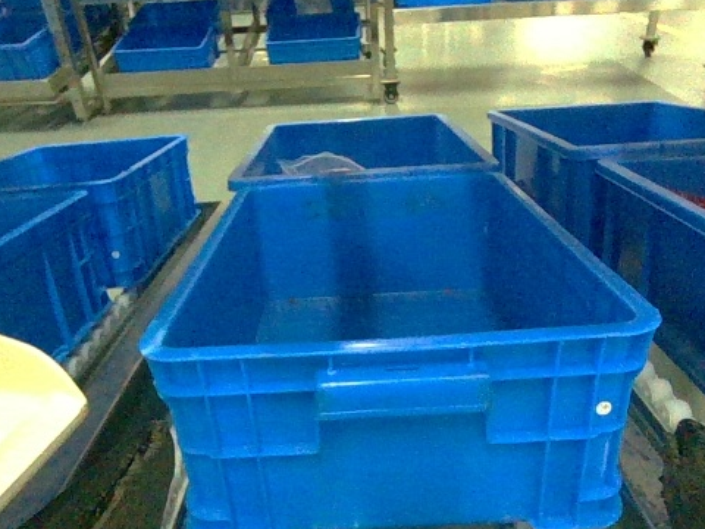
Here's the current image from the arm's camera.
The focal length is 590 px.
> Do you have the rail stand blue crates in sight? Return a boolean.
true
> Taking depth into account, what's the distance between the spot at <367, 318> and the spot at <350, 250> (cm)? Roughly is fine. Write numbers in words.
nine centimetres
